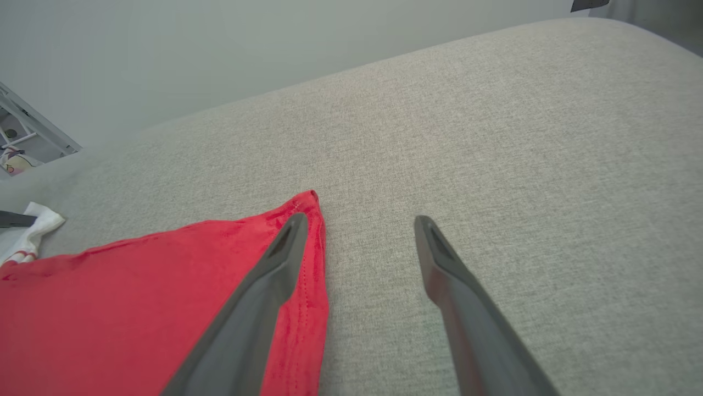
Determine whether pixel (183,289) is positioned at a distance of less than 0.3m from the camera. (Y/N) Y
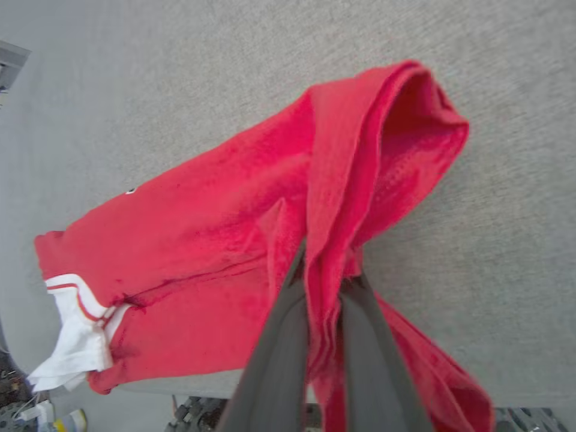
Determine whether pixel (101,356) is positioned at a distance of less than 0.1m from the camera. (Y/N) N
